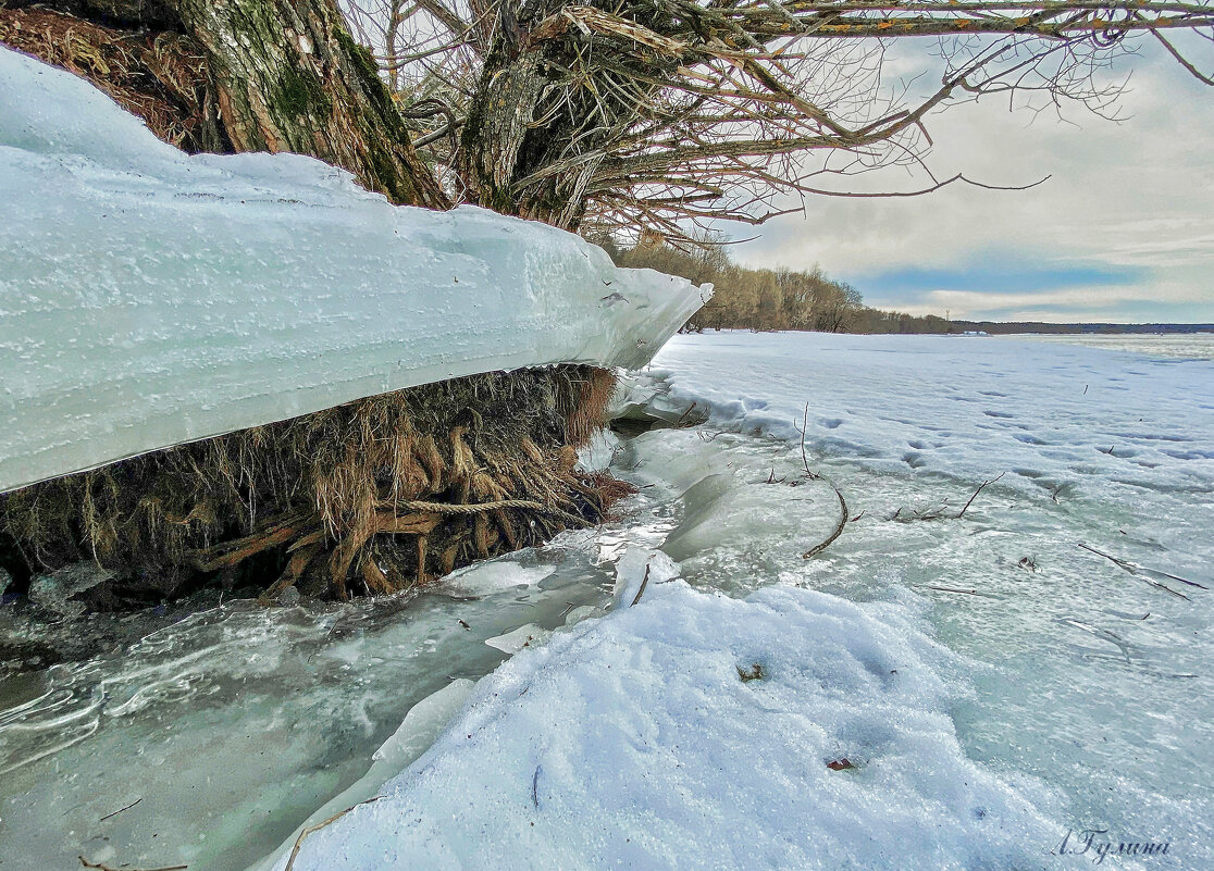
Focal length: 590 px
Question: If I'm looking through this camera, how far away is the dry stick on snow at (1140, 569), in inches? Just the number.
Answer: 83.6

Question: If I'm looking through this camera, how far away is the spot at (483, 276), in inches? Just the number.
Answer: 90.5

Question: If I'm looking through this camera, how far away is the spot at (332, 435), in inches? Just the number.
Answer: 99.2

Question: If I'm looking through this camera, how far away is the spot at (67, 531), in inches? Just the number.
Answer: 90.3

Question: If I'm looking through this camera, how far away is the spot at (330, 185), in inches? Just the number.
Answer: 77.7

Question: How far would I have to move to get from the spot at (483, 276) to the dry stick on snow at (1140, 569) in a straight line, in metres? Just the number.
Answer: 2.667

